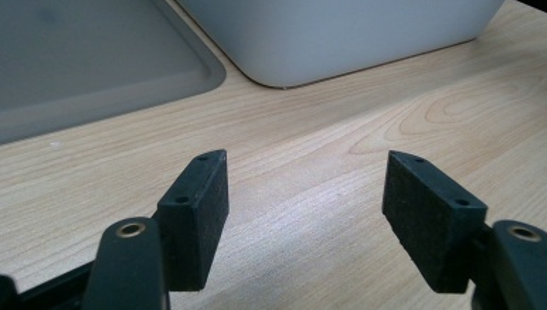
the depth at the spot at (278, 309), in mm?
115 millimeters

Now determine: the spot at (544, 106) or the spot at (119, 139), which is farther from the camera?
the spot at (544, 106)

Which one's nearer, the spot at (203, 146) or the spot at (529, 9)?
the spot at (203, 146)

From where this photo was taken, how far away is the spot at (143, 167), in mm?
152 millimeters

What's the camera's distance to the spot at (41, 208), in mm?
130 millimeters

From the spot at (203, 146), how far is the spot at (529, 9), in mm?
553 millimeters

